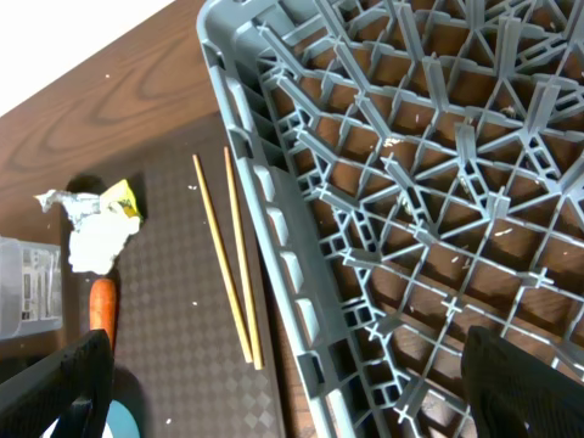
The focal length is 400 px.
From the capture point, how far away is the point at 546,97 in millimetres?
245

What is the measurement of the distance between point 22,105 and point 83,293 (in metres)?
0.358

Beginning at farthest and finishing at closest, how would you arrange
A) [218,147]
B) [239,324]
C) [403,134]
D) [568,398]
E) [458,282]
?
[218,147], [239,324], [403,134], [458,282], [568,398]

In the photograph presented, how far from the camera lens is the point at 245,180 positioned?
315 mm

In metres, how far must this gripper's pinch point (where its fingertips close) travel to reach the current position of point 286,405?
0.319

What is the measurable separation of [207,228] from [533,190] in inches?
12.45

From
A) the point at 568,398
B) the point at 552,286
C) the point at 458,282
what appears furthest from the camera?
the point at 458,282

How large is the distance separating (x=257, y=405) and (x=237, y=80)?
0.315 m

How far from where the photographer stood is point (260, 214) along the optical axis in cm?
30.5

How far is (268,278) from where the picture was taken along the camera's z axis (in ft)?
1.345

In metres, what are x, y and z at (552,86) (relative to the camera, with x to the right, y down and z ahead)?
(0.158, -0.080, 0.238)

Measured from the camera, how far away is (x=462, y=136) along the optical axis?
0.944 feet

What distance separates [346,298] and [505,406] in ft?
0.962

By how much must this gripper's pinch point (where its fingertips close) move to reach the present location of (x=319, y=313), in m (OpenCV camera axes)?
(0.022, 0.041, 0.221)

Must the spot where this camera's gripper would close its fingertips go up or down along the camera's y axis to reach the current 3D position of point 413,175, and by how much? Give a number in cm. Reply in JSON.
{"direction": "up", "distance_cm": 7.2}

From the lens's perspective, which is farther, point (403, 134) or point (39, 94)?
point (39, 94)

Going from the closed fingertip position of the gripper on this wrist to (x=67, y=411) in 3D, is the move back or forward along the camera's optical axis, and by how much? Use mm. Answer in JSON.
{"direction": "back", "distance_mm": 28}

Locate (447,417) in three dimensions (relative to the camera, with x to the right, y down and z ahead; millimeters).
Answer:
(125, 160, 317)

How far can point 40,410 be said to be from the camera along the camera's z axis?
6.2 cm

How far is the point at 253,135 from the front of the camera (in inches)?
13.76

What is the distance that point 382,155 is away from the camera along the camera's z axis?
363mm

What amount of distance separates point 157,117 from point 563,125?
17.25 inches

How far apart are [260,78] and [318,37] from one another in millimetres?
73

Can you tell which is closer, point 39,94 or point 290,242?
point 290,242

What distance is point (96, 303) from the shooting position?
1.535ft

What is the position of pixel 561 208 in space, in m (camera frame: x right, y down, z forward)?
(0.201, -0.008, 0.293)

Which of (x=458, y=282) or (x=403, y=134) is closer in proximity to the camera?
(x=458, y=282)
